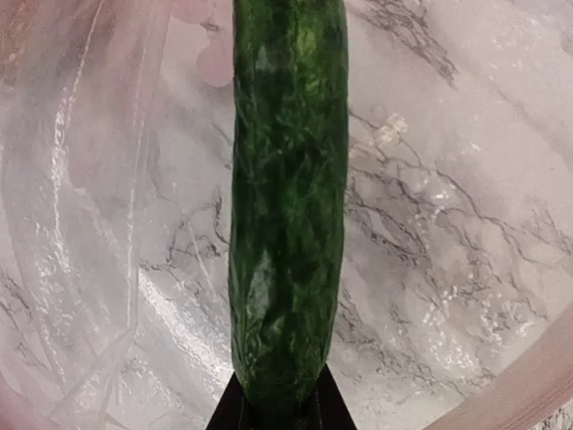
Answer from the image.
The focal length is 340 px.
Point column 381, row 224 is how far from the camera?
Around 6.4 in.
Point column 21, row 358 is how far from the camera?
Around 6.7 in.
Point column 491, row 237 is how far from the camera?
Around 6.4 in.
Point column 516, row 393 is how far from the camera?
Around 6.6 in.
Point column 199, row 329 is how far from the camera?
Around 6.6 in.
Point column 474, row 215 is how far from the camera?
Around 6.3 in.
